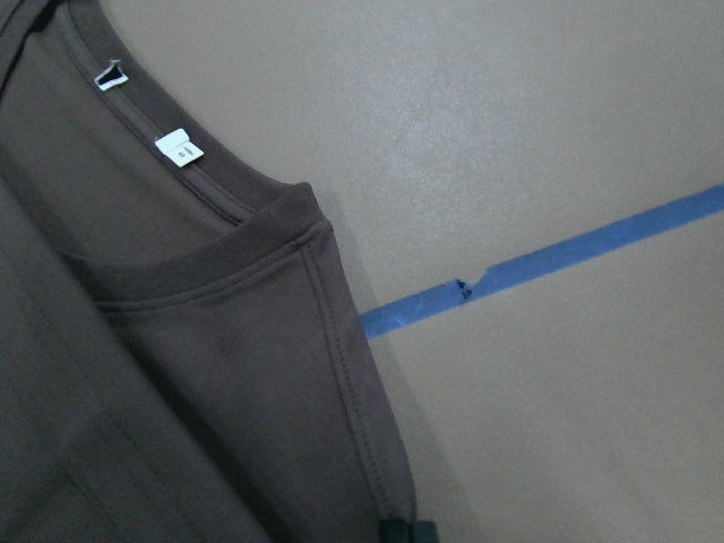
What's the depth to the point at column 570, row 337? approx. 19.1 centimeters
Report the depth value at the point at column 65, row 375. approx. 19.9 centimeters
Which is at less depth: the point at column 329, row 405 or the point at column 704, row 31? the point at column 329, row 405
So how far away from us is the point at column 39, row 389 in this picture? approx. 19.9 centimeters
